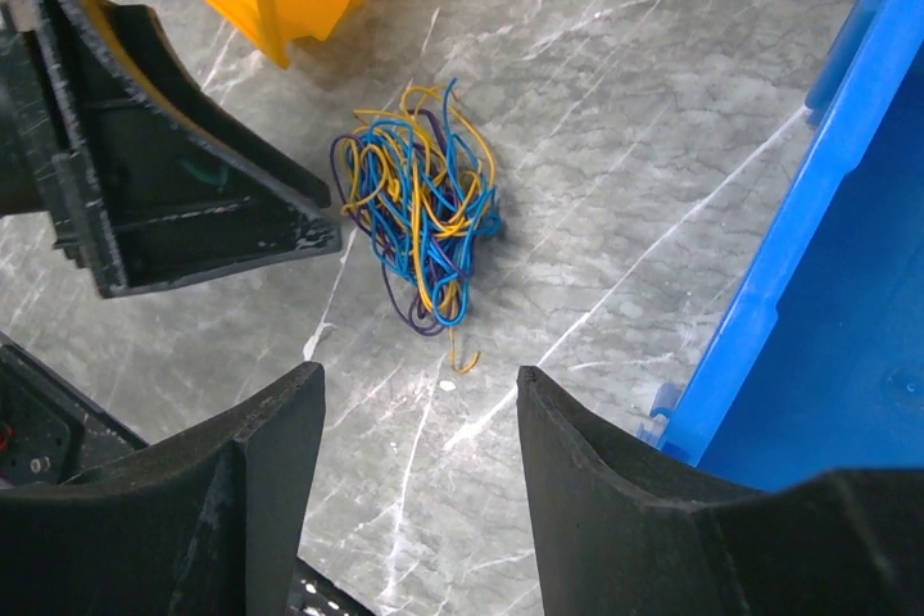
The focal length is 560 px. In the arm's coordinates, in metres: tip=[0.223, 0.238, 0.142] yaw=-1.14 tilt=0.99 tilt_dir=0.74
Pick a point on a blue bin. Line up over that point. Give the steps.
Blue bin: at (832, 384)
Going straight down, the gripper lands at: (544, 357)
Gap right in the picture ≈ 0.117 m
Gap up in the picture ≈ -0.009 m
Picture right, in the arm's axes = (cos(yaw), sin(yaw)) = (cos(-1.14), sin(-1.14)) = (0.418, -0.909)
Picture up, in the arm's axes = (-sin(yaw), cos(yaw)) = (0.909, 0.418)
Move = gap right · picture right + gap up · picture up = 0.117 · (0.418, -0.909) + (-0.009) · (0.909, 0.418) = (0.041, -0.110) m
New position = tip + move = (0.223, 0.238) + (0.041, -0.110) = (0.264, 0.128) m
Distance to move = √(0.041² + (-0.110)²) = 0.117 m
Lined up before the move (within 0.02 m)? 0.117 ≥ 0.02, so no
